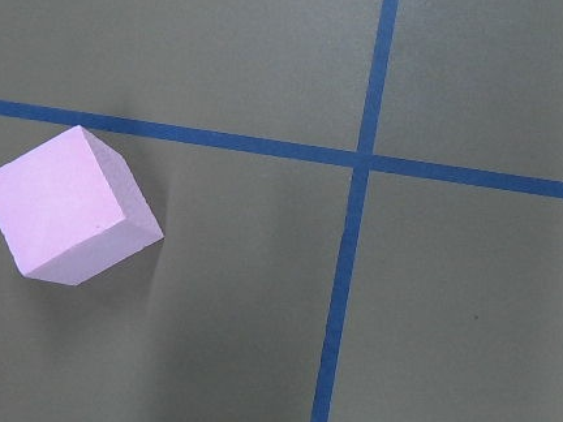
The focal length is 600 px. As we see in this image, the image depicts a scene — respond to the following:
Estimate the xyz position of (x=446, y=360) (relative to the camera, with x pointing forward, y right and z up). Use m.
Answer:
(0.342, 0.096, -0.087)

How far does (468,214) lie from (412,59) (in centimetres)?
10.4

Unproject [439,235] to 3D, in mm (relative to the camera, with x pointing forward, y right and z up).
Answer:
(355, 95, -14)

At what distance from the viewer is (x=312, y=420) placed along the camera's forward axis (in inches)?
13.58

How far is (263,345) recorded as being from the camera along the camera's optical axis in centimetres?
35.6

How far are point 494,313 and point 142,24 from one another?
28.8 centimetres

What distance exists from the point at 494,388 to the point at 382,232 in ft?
0.36

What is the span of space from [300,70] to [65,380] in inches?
9.40

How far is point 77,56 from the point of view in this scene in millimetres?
406

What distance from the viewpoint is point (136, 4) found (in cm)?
40.8

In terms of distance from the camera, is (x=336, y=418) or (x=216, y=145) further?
(x=216, y=145)

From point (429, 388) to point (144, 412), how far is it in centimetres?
16.9

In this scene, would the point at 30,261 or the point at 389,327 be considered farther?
the point at 389,327

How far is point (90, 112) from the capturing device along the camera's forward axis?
39.8 cm

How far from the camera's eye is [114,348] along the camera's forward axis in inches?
14.46

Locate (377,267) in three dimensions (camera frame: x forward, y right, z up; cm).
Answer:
(35.7, 5.7, -3.4)

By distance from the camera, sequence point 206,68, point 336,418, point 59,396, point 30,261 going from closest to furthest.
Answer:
point 30,261, point 336,418, point 59,396, point 206,68

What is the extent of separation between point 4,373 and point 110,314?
73 mm

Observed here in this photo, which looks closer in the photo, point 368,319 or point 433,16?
point 368,319

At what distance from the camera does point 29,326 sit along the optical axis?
1.236 feet

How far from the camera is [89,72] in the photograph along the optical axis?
0.40 metres

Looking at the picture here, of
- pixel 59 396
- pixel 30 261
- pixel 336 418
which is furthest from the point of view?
pixel 59 396

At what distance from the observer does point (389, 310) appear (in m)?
0.35
